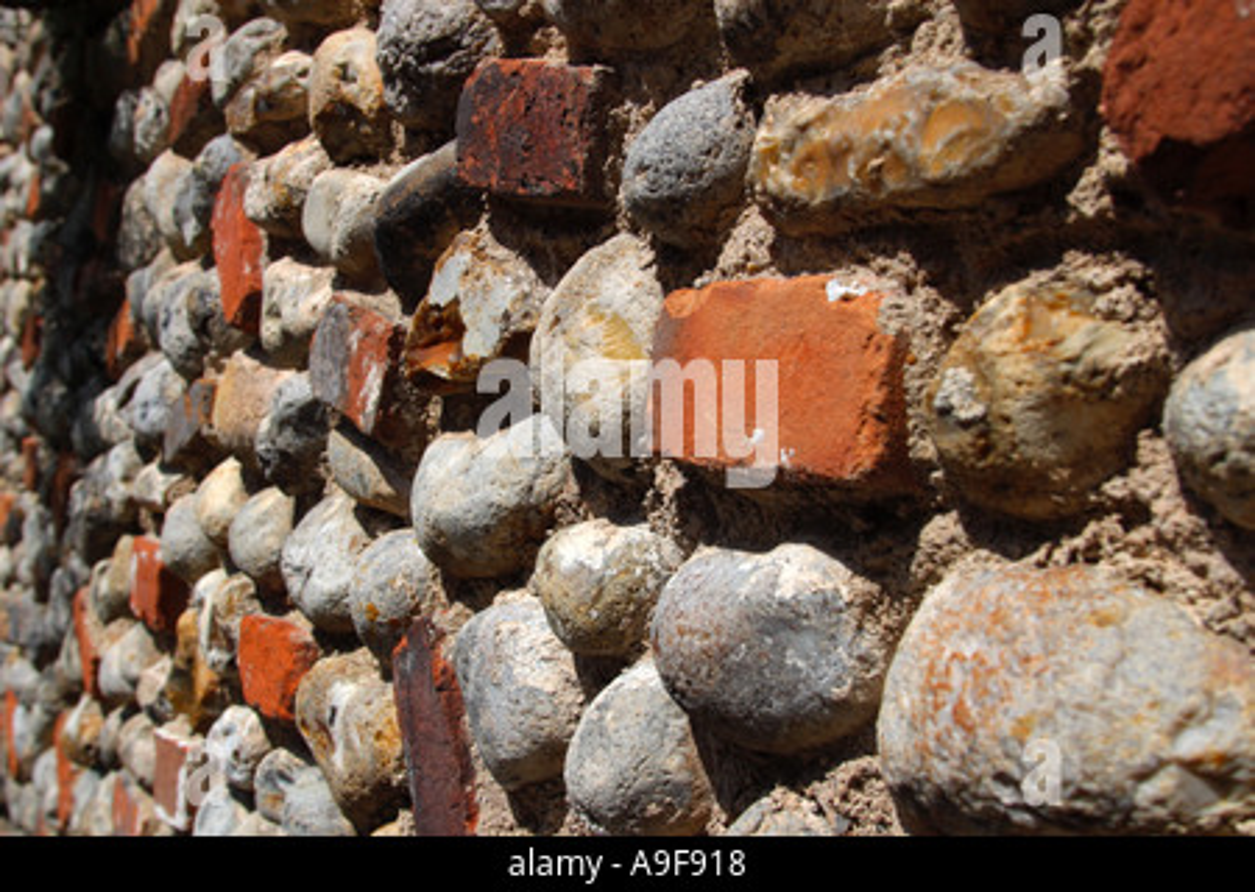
Tell me how wide the red brick @ (810, 380) is. Measure in cm.
Answer: Width-wise, the red brick @ (810, 380) comes in at 11.0 cm.
